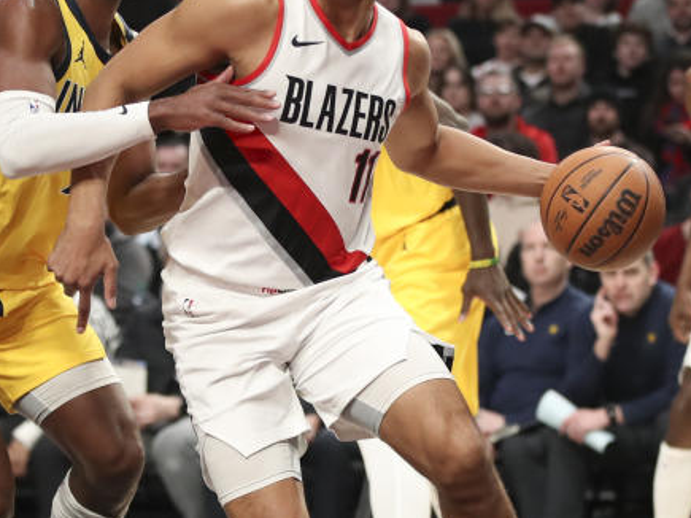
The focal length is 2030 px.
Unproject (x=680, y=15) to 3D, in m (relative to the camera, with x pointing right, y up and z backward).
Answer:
(1.86, 1.35, -11.41)

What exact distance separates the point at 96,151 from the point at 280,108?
1.47 ft

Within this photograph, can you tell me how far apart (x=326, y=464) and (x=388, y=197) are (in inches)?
104

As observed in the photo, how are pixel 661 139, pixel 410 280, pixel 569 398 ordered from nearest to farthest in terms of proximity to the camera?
1. pixel 410 280
2. pixel 569 398
3. pixel 661 139

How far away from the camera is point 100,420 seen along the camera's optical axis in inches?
194

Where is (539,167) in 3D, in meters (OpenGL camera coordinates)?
(0.44, 0.21, -4.70)

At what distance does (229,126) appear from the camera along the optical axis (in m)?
4.26

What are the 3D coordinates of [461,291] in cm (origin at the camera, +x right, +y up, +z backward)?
(36, -10, -629)

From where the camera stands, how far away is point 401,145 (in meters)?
4.71

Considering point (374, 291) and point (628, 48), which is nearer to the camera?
point (374, 291)

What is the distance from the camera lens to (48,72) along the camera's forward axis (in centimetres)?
452

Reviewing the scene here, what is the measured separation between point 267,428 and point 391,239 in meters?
1.90

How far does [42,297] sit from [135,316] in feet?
14.3

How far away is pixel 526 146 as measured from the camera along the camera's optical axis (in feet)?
24.0

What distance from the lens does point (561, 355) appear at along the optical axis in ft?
28.8

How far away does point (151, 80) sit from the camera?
4350 millimetres

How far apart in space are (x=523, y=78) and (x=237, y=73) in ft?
23.3

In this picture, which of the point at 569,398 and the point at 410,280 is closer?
the point at 410,280

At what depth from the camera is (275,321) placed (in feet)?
14.7

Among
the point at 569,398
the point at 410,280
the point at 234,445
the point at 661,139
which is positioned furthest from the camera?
the point at 661,139

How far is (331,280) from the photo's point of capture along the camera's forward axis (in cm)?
454

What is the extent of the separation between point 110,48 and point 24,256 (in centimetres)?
55

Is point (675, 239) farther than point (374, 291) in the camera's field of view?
Yes
